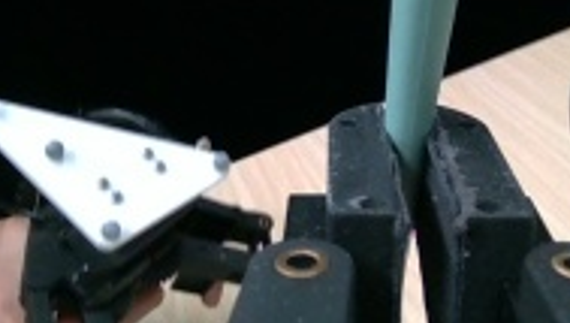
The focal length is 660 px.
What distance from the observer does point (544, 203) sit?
0.41 metres

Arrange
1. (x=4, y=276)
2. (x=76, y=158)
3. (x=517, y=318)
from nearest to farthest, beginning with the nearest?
(x=517, y=318) → (x=76, y=158) → (x=4, y=276)

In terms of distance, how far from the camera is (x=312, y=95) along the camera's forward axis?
121.8 centimetres

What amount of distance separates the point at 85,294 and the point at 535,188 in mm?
288

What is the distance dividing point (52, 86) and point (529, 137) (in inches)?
33.66

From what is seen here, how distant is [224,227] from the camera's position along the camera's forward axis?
31.6cm

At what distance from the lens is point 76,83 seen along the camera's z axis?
1109 millimetres

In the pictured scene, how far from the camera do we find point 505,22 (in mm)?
1241

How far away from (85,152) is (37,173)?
17mm

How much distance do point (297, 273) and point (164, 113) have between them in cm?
112.8

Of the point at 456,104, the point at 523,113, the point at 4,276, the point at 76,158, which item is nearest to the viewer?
the point at 76,158

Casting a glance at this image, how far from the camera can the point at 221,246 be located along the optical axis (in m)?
0.31

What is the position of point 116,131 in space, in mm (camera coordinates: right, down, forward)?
(-61, -11, 244)

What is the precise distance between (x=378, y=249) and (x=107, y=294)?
21.6 cm

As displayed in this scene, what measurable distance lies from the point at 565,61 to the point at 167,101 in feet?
2.52

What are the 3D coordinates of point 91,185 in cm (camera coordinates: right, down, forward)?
(-6.6, 0.8, 23.3)

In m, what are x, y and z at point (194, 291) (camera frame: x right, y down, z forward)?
(-0.043, 0.062, 0.326)

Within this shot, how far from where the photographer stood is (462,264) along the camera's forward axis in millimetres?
73

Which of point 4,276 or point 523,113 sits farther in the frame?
point 523,113

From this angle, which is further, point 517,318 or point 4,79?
point 4,79

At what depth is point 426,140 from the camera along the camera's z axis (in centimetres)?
9.1

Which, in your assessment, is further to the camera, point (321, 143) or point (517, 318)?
point (321, 143)

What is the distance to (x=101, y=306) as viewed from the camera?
10.63 inches
